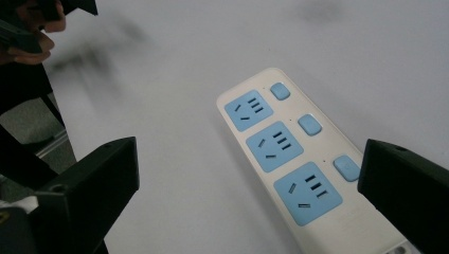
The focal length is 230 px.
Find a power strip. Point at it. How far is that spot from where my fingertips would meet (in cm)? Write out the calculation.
Where the fingertips would meet: at (242, 140), depth ≈ 11.2 cm
Power strip: at (304, 158), depth ≈ 16.8 cm
Ahead = object depth - fingertip depth = 16.8 - 11.2 = 5.6 cm
Right of the fingertips ≈ 5.0 cm
Down from the fingertips ≈ 1.6 cm
Straight-line distance = √(ahead² + right² + down²) = √(5.6² + 5.0² + 1.6²) = 7.7 cm
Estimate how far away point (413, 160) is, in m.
0.071
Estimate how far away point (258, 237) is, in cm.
17.7
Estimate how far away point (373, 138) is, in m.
0.191
